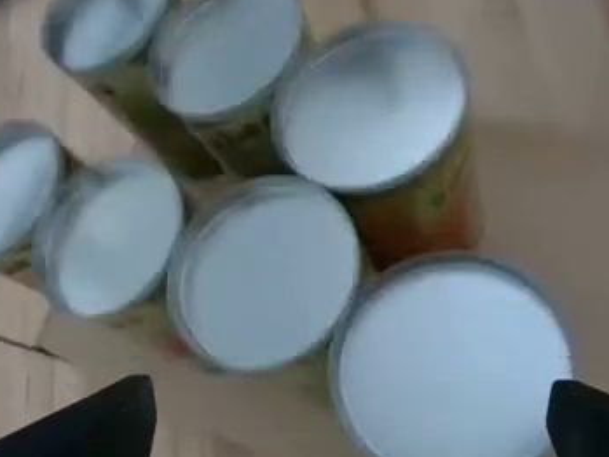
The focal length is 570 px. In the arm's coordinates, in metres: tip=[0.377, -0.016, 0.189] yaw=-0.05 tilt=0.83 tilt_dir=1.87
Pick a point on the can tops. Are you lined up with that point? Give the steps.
Can tops: at (451, 367)
Where the gripper would land, going straight down: (419, 454)
Offset right in the picture ≈ 0.012 m
Offset up in the picture ≈ 0.023 m
Picture right, in the arm's axes = (cos(yaw), sin(yaw)) = (cos(-0.05), sin(-0.05)) = (0.999, -0.050)
Picture up, in the arm's axes = (-sin(yaw), cos(yaw)) = (0.050, 0.999)
Move = offset right * picture right + offset up * picture up = 0.012 * (0.999, -0.050) + 0.023 * (0.050, 0.999) = (0.013, 0.022) m
New position = tip + move = (0.377, -0.016) + (0.013, 0.022) = (0.390, 0.006) m
Distance to move = sqrt(0.013^2 + 0.022^2) = 0.026 m
Lined up (within 0.02 m)? 0.026 >= 0.02, so no
